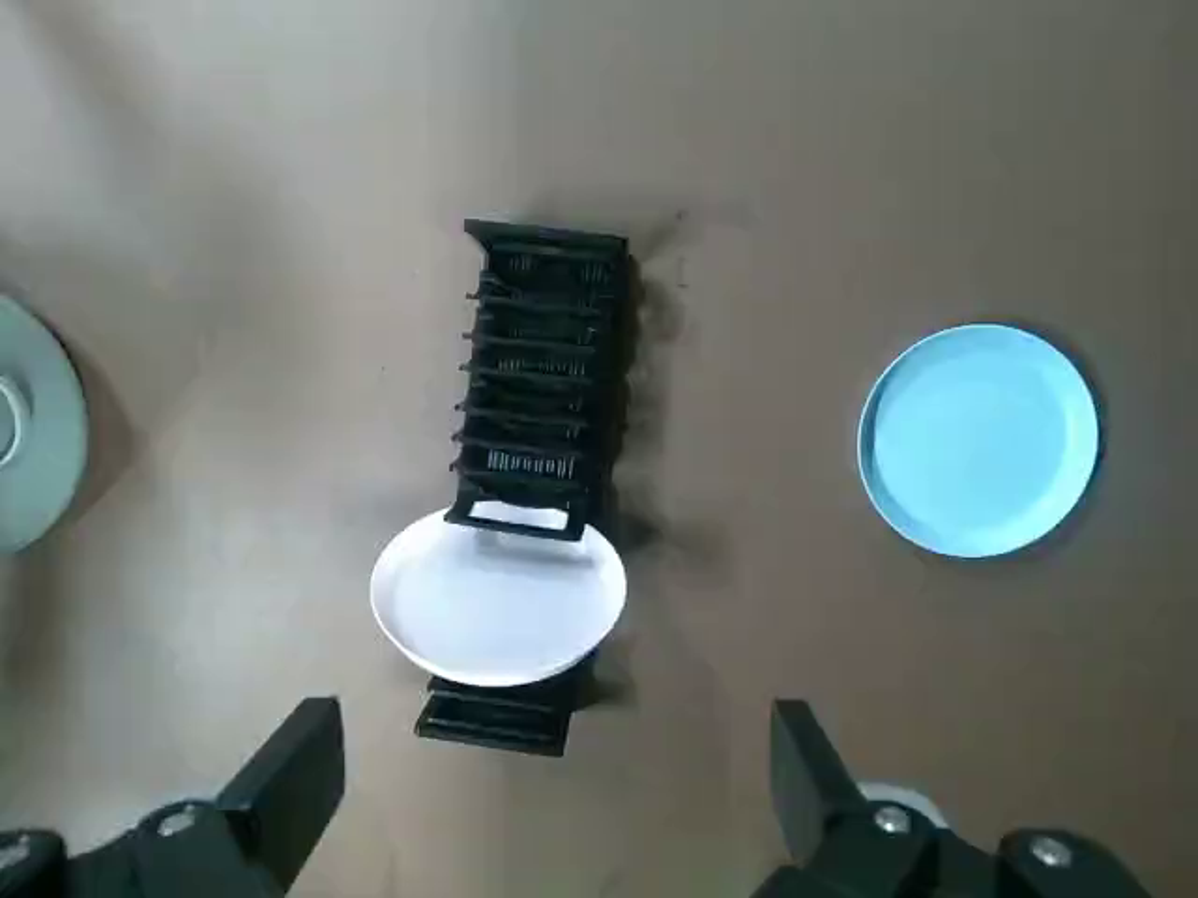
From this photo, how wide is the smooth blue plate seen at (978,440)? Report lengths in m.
I'd put it at 0.186 m.

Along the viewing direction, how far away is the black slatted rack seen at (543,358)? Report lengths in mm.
Depth: 567 mm.

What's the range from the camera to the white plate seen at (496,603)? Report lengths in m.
About 0.543 m from the camera.

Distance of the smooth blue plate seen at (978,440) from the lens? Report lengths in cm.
The depth is 58.5 cm.

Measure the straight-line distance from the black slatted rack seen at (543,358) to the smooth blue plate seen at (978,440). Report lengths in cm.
Straight line: 35.6 cm.

